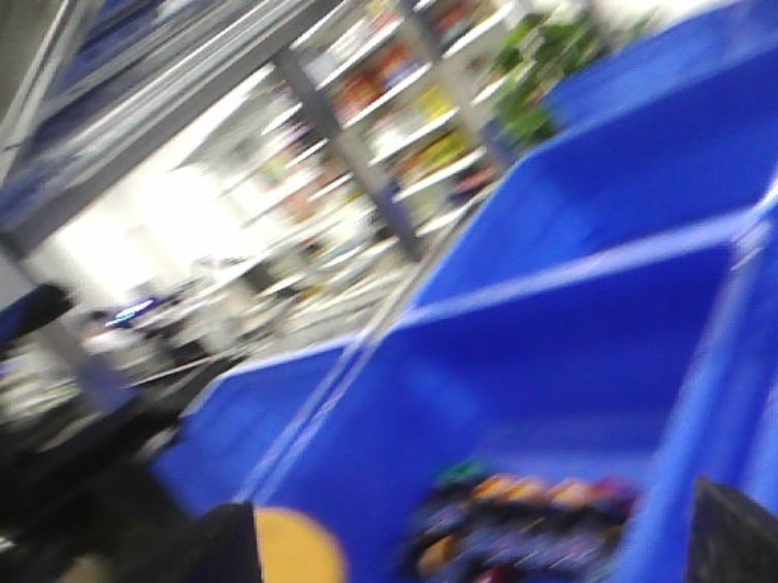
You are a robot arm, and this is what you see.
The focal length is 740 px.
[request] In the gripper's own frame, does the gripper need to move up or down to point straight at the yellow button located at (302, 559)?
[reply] Down.
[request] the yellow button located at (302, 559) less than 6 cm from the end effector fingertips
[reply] No.
